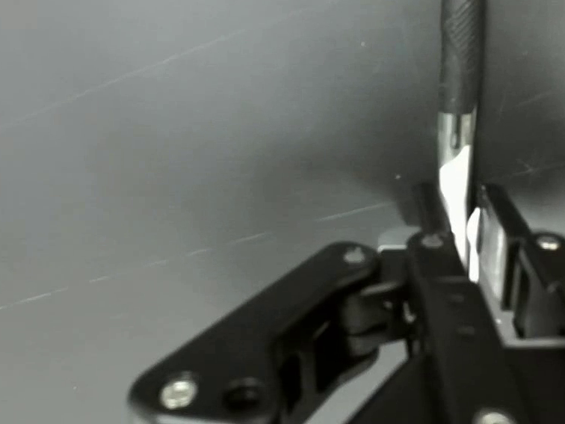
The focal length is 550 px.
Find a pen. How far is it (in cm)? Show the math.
Position in the image: (461, 10)
Edges: (439, 95), (477, 96)
Span in pixels = √((477 − 439)² + (96 − 95)²) = 38 px
Real span ≈ 1.1 cm
Distance from the camera = focal length × real span ÷ span in pixels = 550 × 1.1 ÷ 38 = 15.9 cm
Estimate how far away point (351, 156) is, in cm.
17.7
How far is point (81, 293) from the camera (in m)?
0.20
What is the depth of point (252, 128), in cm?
17.8
